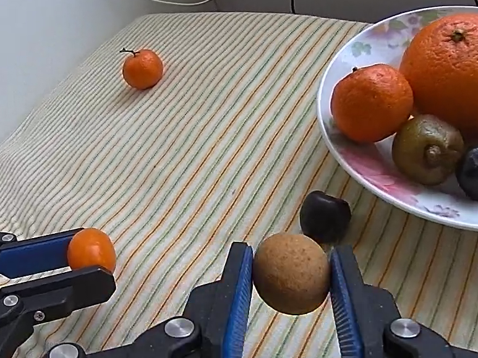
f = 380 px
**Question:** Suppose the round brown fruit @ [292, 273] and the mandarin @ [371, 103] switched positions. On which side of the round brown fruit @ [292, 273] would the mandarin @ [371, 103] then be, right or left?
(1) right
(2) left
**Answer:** (2) left

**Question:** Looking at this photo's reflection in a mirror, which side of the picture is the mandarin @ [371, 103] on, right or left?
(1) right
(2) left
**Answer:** (2) left

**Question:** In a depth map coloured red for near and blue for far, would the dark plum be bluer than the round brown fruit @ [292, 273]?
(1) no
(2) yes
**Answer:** (2) yes

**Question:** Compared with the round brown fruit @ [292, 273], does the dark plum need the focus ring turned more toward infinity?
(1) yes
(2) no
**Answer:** (1) yes

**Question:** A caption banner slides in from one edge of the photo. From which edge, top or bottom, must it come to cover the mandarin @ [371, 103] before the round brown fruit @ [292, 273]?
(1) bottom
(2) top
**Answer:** (2) top

